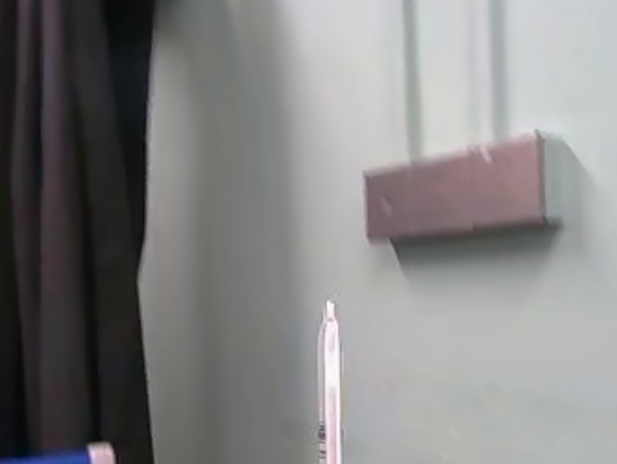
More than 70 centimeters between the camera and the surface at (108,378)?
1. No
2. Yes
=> 2
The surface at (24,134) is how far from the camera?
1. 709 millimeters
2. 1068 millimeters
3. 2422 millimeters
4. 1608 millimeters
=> 2
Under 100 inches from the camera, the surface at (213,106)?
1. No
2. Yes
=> 2
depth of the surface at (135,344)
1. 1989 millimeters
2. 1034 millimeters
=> 2
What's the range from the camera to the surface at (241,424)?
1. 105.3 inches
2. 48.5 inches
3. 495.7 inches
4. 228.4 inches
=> 2
